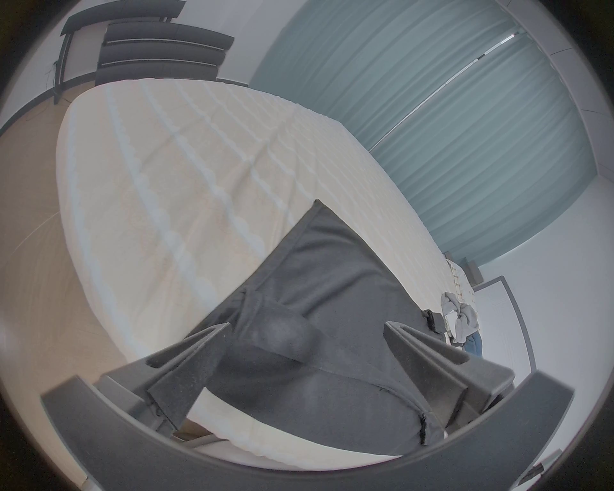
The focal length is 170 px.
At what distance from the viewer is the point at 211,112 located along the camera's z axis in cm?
24.7

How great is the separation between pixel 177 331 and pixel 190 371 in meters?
0.076

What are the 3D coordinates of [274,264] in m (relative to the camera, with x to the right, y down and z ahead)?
(-0.033, 0.022, 0.180)

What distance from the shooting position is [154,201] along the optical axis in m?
0.129

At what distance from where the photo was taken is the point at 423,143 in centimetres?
106.1

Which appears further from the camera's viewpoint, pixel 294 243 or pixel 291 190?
pixel 291 190

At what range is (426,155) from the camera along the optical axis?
3.620ft

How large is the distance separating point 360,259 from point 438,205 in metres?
1.560

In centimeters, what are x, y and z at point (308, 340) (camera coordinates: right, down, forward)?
(0.3, 9.9, 15.8)

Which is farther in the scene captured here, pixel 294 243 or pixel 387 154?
pixel 387 154

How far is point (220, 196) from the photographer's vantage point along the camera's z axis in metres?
0.182

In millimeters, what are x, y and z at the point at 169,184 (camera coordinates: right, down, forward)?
(-150, -66, 146)

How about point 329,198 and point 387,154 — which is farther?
point 387,154

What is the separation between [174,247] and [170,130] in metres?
0.195

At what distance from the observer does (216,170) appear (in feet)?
0.637

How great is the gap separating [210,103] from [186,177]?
253 mm

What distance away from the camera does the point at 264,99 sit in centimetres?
43.0

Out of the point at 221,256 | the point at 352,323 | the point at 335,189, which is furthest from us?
the point at 335,189

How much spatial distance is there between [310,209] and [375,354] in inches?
9.68

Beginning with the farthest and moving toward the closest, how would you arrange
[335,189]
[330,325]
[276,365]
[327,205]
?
[335,189] > [327,205] > [330,325] > [276,365]

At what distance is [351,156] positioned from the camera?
646mm

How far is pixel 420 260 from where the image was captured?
1.853 feet

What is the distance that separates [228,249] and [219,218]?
0.037 m
